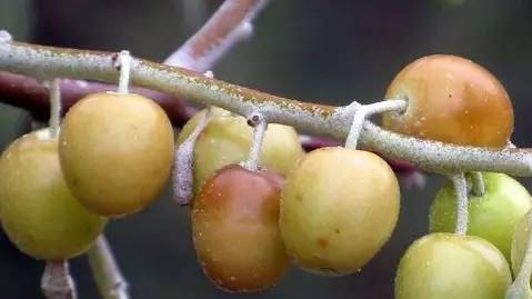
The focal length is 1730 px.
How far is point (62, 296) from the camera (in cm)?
19.8
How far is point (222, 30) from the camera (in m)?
0.219
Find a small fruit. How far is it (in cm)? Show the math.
Location: (451, 102)
Opposite edges: (389, 88), (513, 118)
Apparent span = sqrt((513 - 389)**2 + (118 - 88)**2) = 128 px
Real span ~ 1.2 cm
Depth = focal length * real span / apparent span = 1730 * 1.2 / 128 = 16.2 cm
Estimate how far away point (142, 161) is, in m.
0.166
